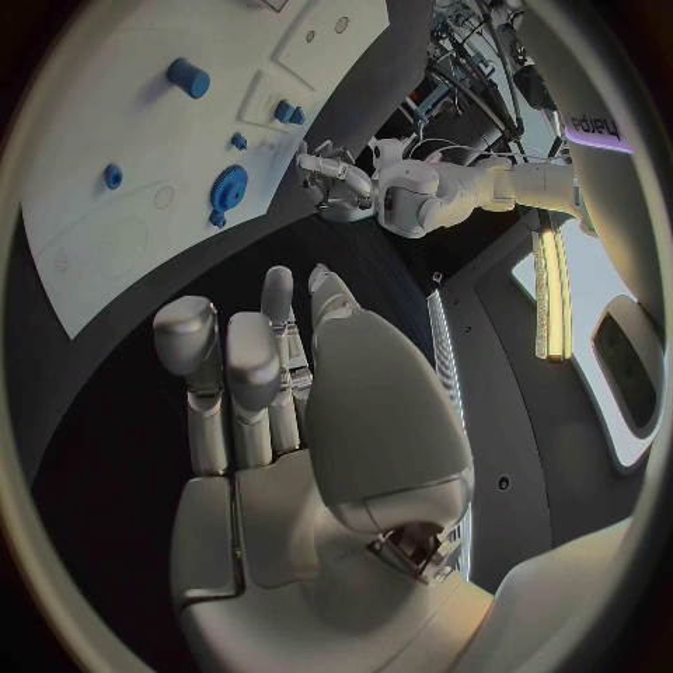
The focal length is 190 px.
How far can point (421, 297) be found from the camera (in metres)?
2.63

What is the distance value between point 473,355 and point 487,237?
5.837 feet

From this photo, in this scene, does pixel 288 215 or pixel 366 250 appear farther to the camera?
pixel 366 250

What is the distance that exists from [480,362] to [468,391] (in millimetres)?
298

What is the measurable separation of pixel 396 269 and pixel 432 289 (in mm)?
1150

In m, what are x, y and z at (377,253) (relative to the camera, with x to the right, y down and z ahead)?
(0.503, -0.718, 1.931)

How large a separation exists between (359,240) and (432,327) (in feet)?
5.01

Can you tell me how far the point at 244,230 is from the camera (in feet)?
1.20

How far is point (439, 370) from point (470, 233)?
6.212ft

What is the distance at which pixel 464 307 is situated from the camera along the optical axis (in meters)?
2.14

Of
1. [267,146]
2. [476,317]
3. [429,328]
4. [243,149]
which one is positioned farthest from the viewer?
[429,328]

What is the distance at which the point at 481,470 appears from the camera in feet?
3.51

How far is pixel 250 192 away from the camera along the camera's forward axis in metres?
0.28

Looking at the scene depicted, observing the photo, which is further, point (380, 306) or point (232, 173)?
point (380, 306)

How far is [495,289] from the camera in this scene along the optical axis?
185.2 centimetres

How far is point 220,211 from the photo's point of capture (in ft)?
0.73

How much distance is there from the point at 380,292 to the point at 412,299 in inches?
35.12

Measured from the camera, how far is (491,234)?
218.5 centimetres

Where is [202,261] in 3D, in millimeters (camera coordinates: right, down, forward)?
(-240, -110, 291)

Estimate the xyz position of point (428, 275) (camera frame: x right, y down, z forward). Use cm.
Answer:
(158.9, -79.1, 279.0)

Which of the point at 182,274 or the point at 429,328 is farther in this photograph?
the point at 429,328

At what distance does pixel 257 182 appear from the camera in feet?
0.90

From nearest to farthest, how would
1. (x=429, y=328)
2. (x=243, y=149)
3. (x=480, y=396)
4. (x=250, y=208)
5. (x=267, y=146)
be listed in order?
(x=243, y=149)
(x=267, y=146)
(x=250, y=208)
(x=480, y=396)
(x=429, y=328)
